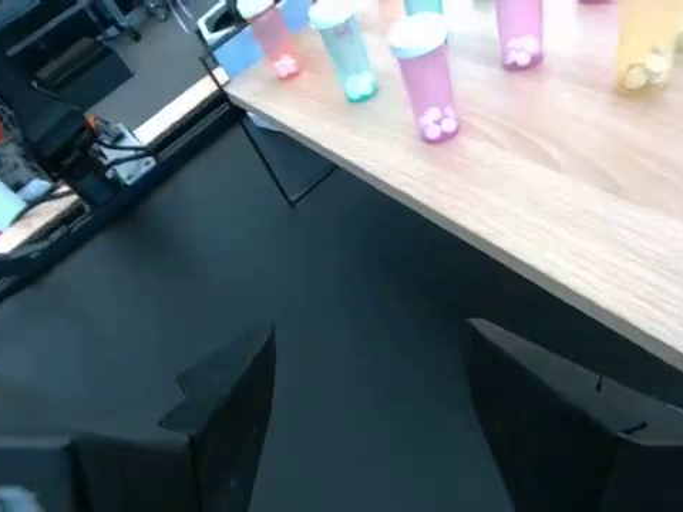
Prompt: After turning the printed photo 180 degrees, which side of the pink medicine bottle at 275,34 is the white cap at 417,34 on, right or left?
Response: left

Prompt: Which side of the pink medicine bottle at 275,34, left or right in the camera view, faces away from the white cap at 417,34?
Response: left

Prompt: Considering only the white cap at 417,34 and the pink medicine bottle at 275,34, is the pink medicine bottle at 275,34 in the foreground or the background?
Response: the background

